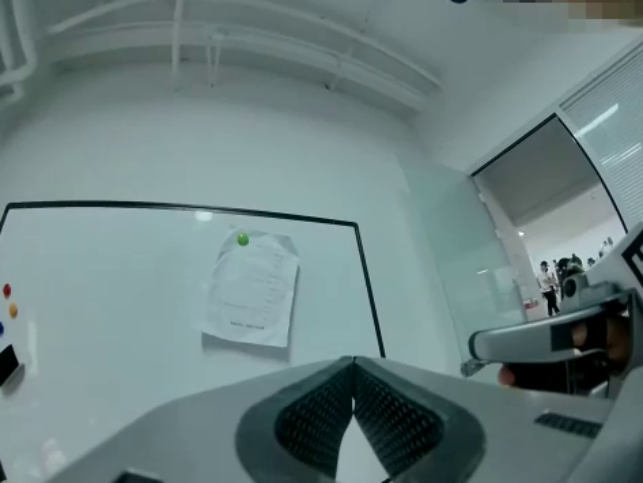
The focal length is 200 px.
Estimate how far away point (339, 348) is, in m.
0.549
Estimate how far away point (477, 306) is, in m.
1.066
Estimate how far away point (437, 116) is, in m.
1.837
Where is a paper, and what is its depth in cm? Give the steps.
Location: (250, 293)
Opposite edges: (207, 281), (294, 292)
Span in the image = √((294 - 207)² + (292 - 281)²) = 88 px
Actual span ≈ 21.6 cm
Distance = focal length × actual span / span in the image = 200 × 21.6 / 88 = 49.1 cm
